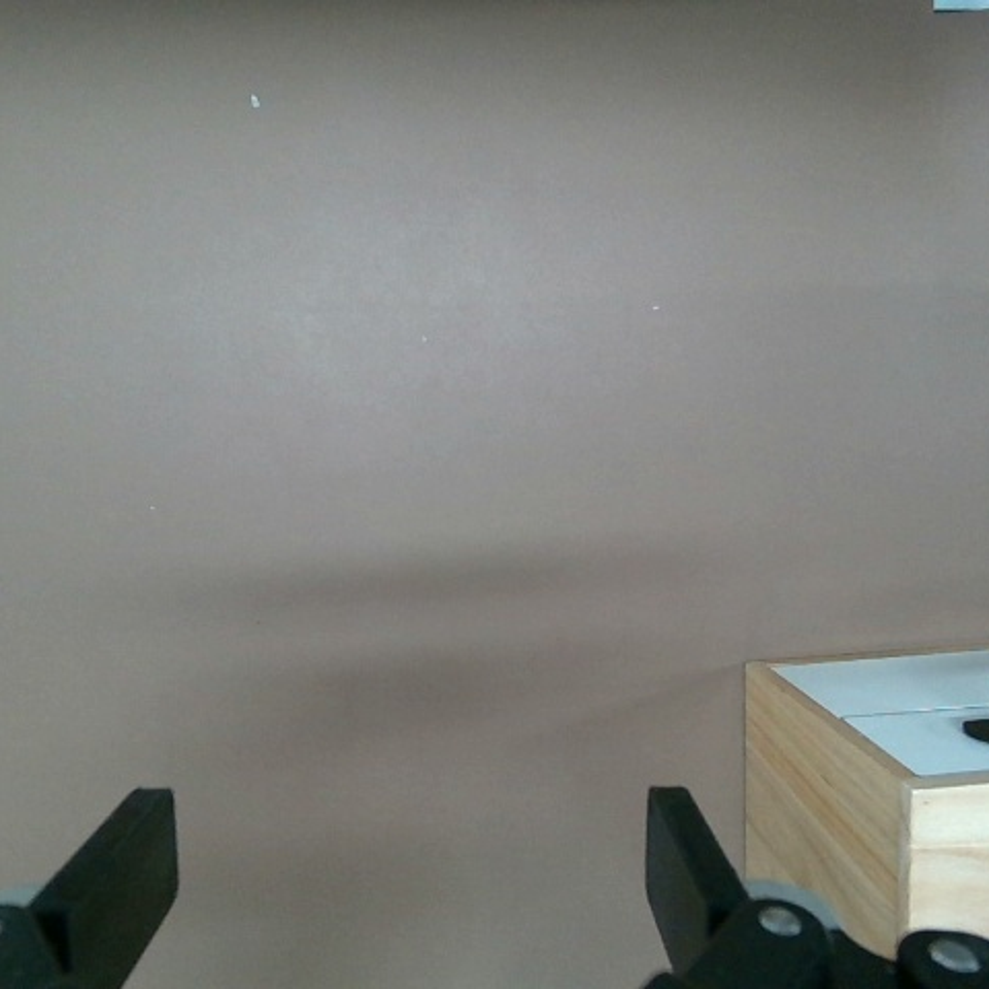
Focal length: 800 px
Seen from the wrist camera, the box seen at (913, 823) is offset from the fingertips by 23.2 cm to the right.
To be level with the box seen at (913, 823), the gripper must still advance 21.8 cm.
